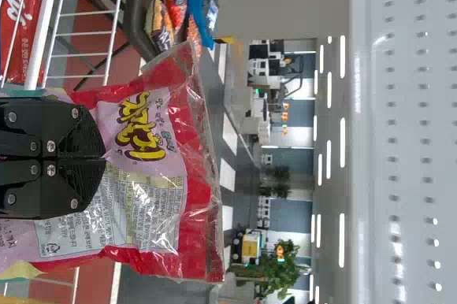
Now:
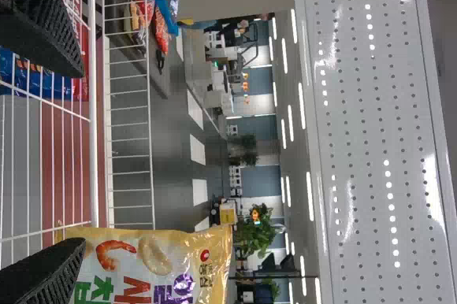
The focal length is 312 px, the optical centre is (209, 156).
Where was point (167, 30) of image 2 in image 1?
[200, 41]
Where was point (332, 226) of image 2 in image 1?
out of view
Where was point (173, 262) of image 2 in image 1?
out of view
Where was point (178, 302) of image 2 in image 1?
out of view
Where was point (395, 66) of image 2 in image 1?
out of view
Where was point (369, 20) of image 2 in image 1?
out of view
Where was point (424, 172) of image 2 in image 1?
out of view
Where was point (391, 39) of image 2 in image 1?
out of view
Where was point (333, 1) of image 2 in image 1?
out of view
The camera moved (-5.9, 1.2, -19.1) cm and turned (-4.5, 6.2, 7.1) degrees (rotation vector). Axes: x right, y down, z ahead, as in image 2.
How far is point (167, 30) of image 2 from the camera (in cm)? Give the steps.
Match in image 1: (200, 41)
Lens distortion: small
Without the rotation = (200, 41) rotated by (4.5, -6.2, -7.1) degrees = (149, 15)
Disparity in x = 149 - 167 = -18 px
Pixels from centre = 149 - 209 = -60 px
Depth = (focal length * move right - pixels from centre * move ahead) / disparity = (312 * (-5.9) - (-60) * (-19.1)) / (-18) = (-1840.8 - 1146) / (-18) = -2986.8 / (-18) = 165.9 cm
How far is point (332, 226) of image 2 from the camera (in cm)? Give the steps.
Match in image 1: out of view, so can't triangulate
Estimated depth: about 44.4 cm
